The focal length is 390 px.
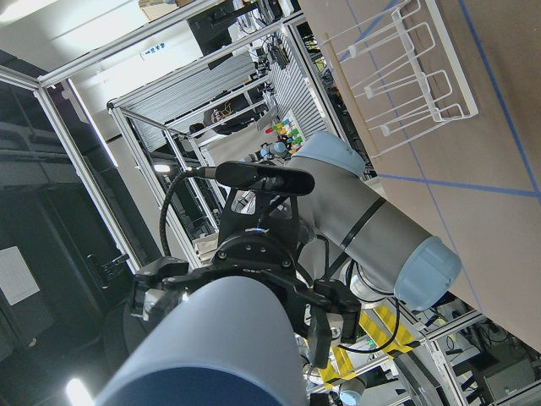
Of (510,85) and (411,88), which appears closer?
(510,85)

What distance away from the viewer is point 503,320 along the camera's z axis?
948 millimetres

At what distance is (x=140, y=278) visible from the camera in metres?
0.249

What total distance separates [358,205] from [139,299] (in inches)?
11.60

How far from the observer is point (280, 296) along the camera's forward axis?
0.275m

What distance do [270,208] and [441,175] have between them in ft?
2.223

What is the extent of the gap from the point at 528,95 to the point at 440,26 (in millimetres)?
190

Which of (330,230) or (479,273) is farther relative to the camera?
(479,273)

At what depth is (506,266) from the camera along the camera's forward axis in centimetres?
80.9

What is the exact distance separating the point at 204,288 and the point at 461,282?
3.552ft

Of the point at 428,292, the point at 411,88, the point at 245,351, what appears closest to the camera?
the point at 245,351

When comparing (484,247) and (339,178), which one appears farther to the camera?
(484,247)

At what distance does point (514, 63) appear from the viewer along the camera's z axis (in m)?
0.529

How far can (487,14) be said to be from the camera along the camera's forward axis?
0.534 m

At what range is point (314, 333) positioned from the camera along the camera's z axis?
226mm

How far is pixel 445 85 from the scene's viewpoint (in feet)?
2.337

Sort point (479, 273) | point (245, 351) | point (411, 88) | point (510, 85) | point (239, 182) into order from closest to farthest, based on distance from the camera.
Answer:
point (245, 351) < point (239, 182) < point (510, 85) < point (411, 88) < point (479, 273)

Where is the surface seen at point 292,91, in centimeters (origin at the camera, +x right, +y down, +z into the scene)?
(13.3, -68.7, 243.8)

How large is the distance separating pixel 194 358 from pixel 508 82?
60.7cm

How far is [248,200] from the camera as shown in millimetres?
368

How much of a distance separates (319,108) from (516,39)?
149.9cm

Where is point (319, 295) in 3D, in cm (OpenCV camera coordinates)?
(3.2, 6.2, 25.9)

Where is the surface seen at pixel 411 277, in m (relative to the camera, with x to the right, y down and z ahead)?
(0.161, 0.088, 0.448)
